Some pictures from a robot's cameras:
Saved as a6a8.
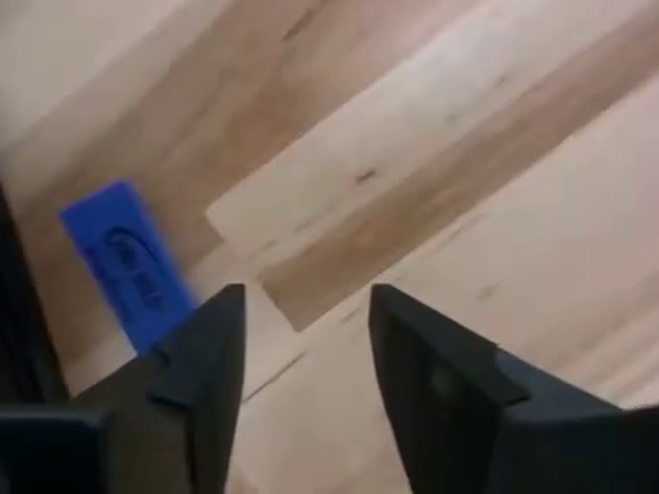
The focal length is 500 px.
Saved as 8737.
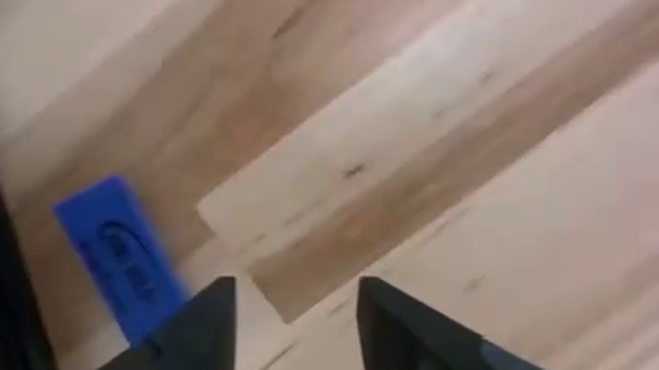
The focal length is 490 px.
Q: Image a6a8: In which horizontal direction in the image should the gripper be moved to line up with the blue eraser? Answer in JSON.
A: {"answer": "left"}
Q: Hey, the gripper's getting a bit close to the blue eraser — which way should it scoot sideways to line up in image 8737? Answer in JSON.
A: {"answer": "left"}
